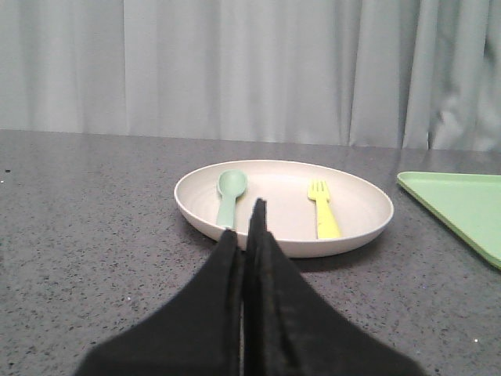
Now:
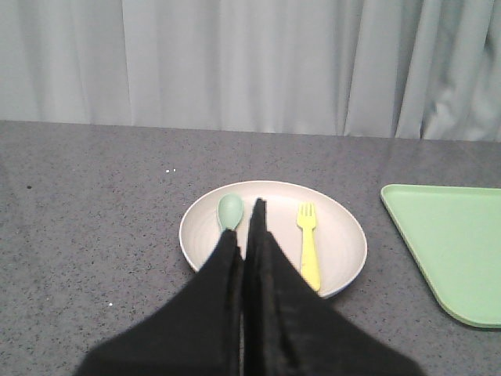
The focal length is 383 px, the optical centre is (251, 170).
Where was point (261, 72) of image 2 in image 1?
[262, 77]
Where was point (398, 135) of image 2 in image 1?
[405, 145]
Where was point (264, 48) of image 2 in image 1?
[265, 52]
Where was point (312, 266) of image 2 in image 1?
[330, 227]
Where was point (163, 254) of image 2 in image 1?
[154, 221]
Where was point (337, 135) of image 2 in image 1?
[342, 144]
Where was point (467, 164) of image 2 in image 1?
[483, 164]
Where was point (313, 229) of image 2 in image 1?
[328, 200]
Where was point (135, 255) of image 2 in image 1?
[122, 222]
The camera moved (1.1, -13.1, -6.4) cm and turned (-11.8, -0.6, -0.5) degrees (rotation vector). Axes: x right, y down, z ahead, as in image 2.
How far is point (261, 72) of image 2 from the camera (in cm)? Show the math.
In image 1: (262, 77)
Lens distortion: small
Without the rotation = (262, 77) rotated by (11.8, 0.6, 0.5) degrees = (268, -12)
Parallax in y = -12 - 72 = -84 px
Pixels from centre = -12 - 170 = -182 px
Depth = (focal length · move down - pixels from centre · move ahead) / parallax = (383 · (-13.1) - (-182) · (-6.4)) / (-84) = (-5017.3 - 1164.8) / (-84) = -6182.1 / (-84) = 73.6 cm
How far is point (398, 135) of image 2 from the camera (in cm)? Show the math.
In image 1: (405, 145)
Lens distortion: small
Without the rotation = (405, 145) rotated by (11.8, 0.6, 0.5) degrees = (416, 65)
Parallax in y = 65 - 135 = -70 px
Pixels from centre = 65 - 170 = -105 px
Depth = (focal length · move down - pixels from centre · move ahead) / parallax = (383 · (-13.1) - (-105) · (-6.4)) / (-70) = (-5017.3 - 672) / (-70) = -5689.3 / (-70) = 81.3 cm
